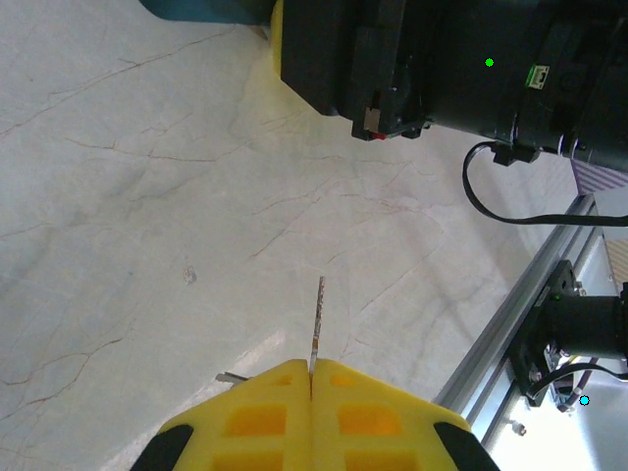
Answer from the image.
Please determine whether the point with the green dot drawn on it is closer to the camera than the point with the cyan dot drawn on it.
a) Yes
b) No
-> a
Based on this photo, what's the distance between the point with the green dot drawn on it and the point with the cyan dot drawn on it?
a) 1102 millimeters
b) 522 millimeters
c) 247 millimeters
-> b
